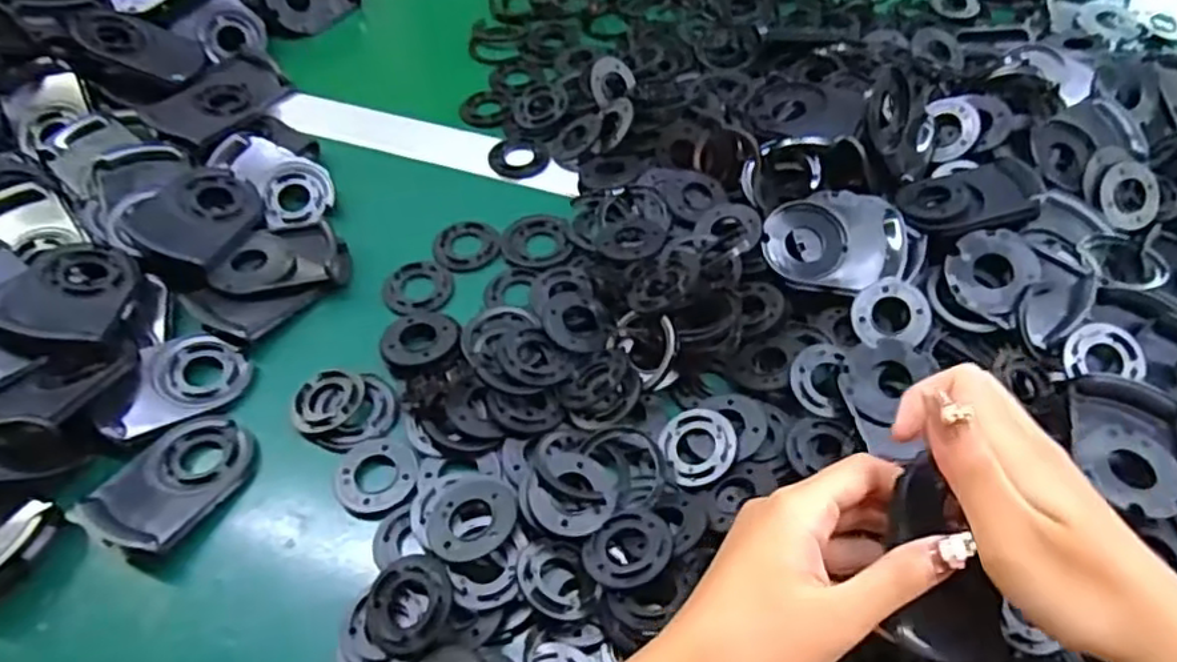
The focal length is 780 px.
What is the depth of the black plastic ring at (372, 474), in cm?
42.7
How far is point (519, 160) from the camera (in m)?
0.577
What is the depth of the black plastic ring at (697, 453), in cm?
42.8
